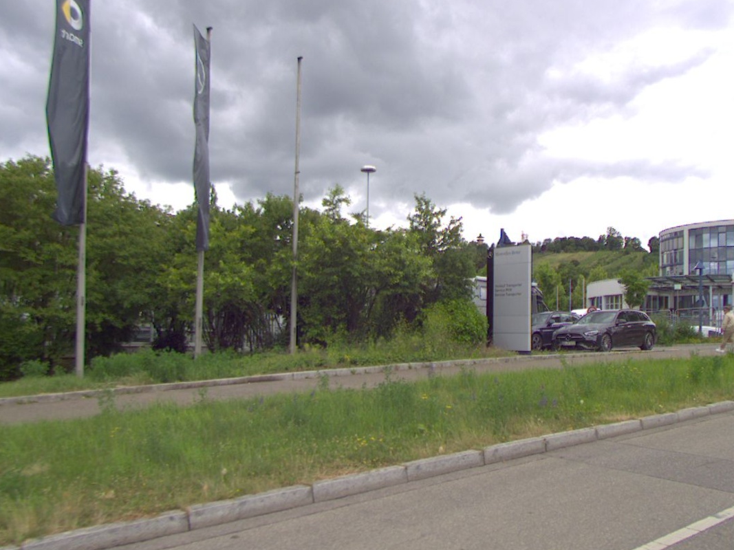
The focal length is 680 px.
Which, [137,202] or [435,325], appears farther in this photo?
[137,202]

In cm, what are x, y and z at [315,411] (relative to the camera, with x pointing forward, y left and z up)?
(704, 54, -136)

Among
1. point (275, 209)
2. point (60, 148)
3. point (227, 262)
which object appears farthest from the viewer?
point (275, 209)

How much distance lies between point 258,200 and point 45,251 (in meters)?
6.14

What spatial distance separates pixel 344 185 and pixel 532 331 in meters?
6.78

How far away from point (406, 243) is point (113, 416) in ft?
35.4

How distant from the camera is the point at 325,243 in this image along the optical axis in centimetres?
1628

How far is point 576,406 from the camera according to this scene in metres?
8.86

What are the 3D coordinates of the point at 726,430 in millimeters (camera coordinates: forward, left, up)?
(8532, -4548, -1888)

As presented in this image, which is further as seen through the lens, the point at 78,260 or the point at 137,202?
the point at 137,202

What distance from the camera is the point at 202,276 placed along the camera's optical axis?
49.1 ft

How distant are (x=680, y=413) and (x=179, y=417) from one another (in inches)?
263

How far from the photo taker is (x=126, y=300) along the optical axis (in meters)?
16.9

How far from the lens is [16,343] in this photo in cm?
1622

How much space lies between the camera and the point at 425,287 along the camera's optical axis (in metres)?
20.3

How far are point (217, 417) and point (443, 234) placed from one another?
42.9 ft

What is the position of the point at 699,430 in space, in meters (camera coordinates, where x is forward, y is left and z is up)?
(8.42, -4.16, -1.88)

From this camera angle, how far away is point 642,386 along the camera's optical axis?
1085 cm

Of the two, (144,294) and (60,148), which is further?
(144,294)

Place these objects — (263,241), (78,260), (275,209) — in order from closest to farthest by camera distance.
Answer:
(78,260)
(275,209)
(263,241)

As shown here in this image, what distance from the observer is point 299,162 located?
56.0 feet

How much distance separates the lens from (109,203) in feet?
55.6

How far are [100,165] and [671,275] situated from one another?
234 feet
